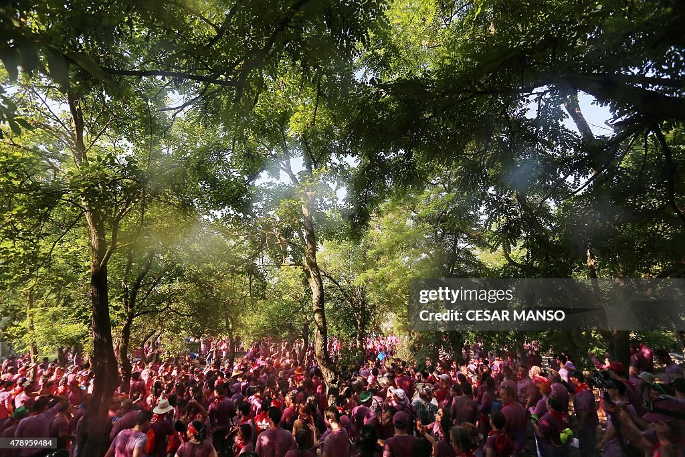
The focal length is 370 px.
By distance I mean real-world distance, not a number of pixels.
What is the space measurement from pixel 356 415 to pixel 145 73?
6544mm

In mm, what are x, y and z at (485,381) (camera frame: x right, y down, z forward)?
(3187, 3388, 8281)

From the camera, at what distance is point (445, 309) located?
1661 centimetres

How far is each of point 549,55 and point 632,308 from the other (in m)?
9.39

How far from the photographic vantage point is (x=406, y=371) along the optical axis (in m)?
14.7

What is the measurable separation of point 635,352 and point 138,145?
52.3 feet

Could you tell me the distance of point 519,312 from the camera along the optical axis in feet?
43.3

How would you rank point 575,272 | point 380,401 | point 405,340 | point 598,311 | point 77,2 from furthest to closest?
point 405,340 → point 575,272 → point 598,311 → point 380,401 → point 77,2

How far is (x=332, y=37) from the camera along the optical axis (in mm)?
5727

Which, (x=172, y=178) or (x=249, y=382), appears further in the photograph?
(x=249, y=382)

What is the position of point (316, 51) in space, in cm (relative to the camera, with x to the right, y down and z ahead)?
(-40, -267, 562)

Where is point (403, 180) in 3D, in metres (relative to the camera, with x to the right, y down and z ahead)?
(1.13, -0.89, 6.96)

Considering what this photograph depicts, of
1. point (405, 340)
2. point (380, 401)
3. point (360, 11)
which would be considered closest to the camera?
point (360, 11)

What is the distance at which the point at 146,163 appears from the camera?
8047 millimetres

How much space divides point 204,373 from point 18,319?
394 inches

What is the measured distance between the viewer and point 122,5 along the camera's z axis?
4.66m

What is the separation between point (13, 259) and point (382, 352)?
1832 centimetres

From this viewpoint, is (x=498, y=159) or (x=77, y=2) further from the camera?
(x=498, y=159)

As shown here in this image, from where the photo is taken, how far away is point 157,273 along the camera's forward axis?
13.5 m

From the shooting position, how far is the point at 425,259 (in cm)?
1784

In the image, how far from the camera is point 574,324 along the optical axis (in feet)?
35.9

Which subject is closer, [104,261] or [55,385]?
[104,261]

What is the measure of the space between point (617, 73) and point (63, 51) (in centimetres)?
649
